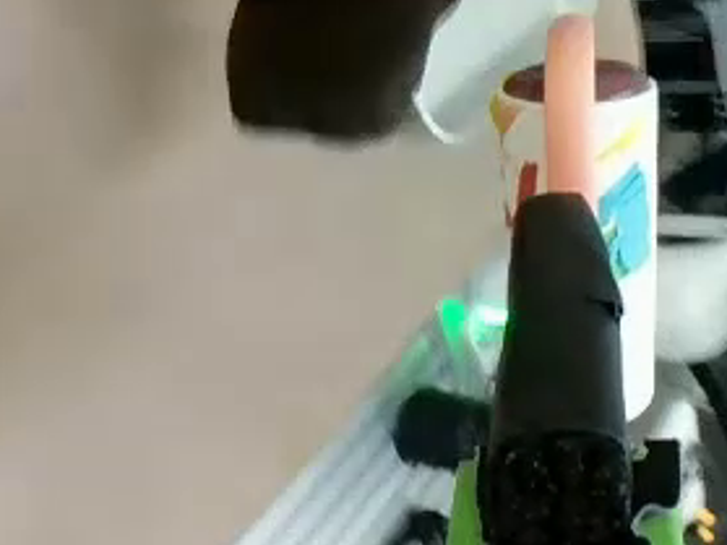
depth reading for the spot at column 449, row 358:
0.959 metres
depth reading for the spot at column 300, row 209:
0.557 metres
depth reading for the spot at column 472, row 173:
0.706 metres
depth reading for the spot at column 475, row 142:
0.701 metres
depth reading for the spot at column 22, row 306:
0.413 metres
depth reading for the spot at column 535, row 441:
0.118 metres
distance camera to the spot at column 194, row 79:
0.483 metres
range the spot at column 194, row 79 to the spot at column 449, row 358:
0.541 metres
